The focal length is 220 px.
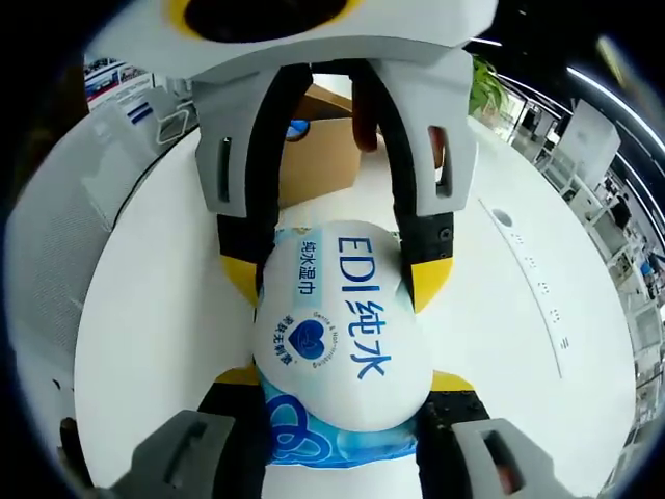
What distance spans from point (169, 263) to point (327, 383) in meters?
0.20

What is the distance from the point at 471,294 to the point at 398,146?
175 millimetres

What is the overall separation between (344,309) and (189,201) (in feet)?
0.83

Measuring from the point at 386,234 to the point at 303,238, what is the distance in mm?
44

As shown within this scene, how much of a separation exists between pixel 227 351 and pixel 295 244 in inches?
3.80

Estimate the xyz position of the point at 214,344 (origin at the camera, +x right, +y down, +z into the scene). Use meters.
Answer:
(-0.095, 0.056, 0.135)

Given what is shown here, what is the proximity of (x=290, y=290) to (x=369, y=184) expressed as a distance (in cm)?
21.2

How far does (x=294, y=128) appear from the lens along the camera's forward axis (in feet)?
0.73

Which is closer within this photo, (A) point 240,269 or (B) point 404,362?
(B) point 404,362

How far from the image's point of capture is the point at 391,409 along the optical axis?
0.07 meters

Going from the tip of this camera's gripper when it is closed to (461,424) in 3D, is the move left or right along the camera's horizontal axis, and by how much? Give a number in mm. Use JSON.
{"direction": "right", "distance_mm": 28}

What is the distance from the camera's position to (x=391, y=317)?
0.09 meters

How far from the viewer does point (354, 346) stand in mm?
79

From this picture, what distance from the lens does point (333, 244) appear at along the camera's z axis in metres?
0.11

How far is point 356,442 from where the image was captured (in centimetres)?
6.4

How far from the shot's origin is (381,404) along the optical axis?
0.223 ft

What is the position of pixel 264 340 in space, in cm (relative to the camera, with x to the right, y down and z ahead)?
(-3.2, 2.9, 8.1)

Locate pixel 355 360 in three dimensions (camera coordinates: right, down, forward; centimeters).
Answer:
(0.4, 3.4, 7.6)

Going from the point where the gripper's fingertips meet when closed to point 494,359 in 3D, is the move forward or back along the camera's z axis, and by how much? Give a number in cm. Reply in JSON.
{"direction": "forward", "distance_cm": 2.2}

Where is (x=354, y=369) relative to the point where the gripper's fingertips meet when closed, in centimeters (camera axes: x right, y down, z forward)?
(-0.7, -1.9, -5.4)

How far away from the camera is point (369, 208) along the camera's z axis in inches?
9.24

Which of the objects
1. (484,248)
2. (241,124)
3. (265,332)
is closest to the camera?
(241,124)

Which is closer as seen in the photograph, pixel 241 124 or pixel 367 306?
pixel 241 124

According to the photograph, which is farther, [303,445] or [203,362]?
[203,362]

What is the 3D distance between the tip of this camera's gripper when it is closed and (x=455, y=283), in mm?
122

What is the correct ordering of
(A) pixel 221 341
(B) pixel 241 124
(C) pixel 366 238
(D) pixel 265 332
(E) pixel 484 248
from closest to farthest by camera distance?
(B) pixel 241 124, (D) pixel 265 332, (C) pixel 366 238, (A) pixel 221 341, (E) pixel 484 248

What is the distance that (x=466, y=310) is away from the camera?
0.577ft
